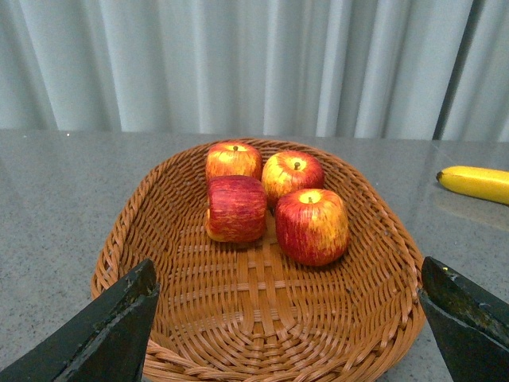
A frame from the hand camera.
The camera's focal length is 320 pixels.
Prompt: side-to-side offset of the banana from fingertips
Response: 29.7 centimeters to the right.

